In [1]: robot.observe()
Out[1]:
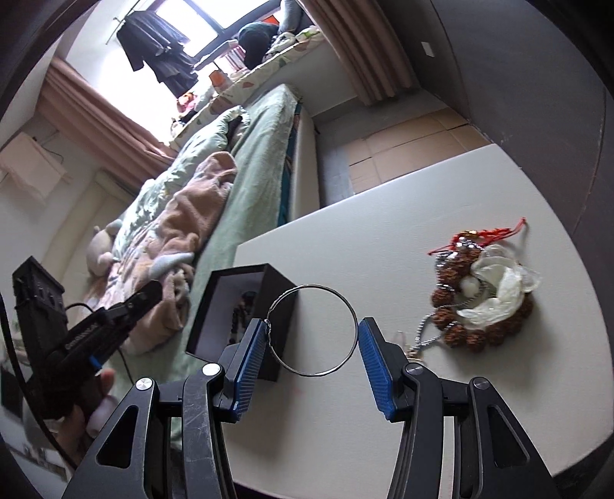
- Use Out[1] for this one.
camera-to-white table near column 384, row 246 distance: 242 millimeters
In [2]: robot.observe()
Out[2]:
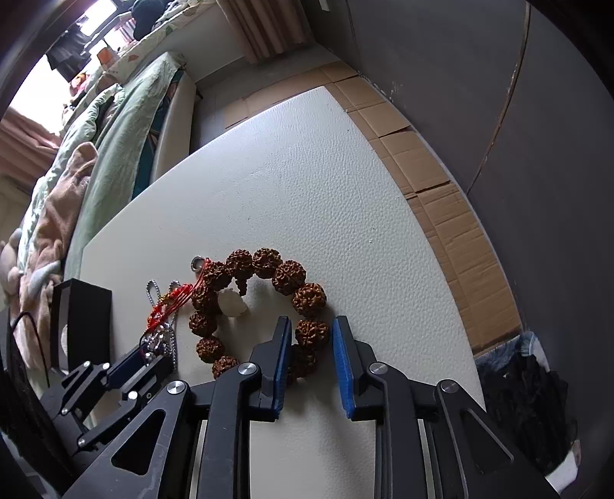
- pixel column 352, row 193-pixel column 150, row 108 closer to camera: Pixel column 352, row 193
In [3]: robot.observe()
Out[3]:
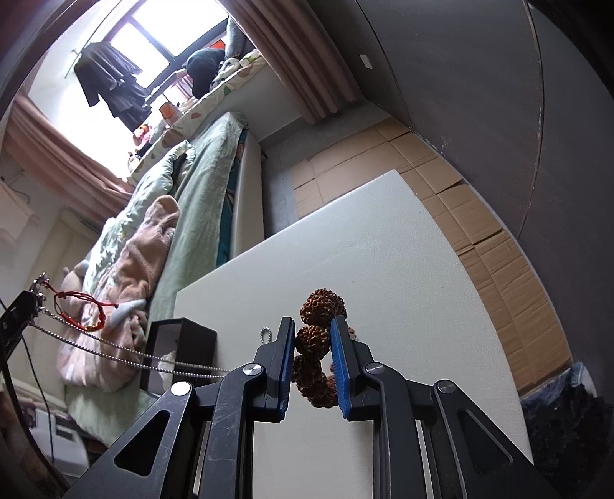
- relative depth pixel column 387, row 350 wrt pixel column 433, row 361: 26 millimeters
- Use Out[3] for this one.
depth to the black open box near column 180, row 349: 241 millimeters
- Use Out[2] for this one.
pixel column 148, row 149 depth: 534 millimeters
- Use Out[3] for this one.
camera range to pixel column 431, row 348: 165 millimeters
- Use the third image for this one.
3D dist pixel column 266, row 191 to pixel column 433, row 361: 1303 millimeters
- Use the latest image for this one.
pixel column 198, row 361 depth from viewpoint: 261 millimeters
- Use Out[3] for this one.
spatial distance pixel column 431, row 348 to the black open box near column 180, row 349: 267 millimeters
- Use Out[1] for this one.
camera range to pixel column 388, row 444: 140 millimeters
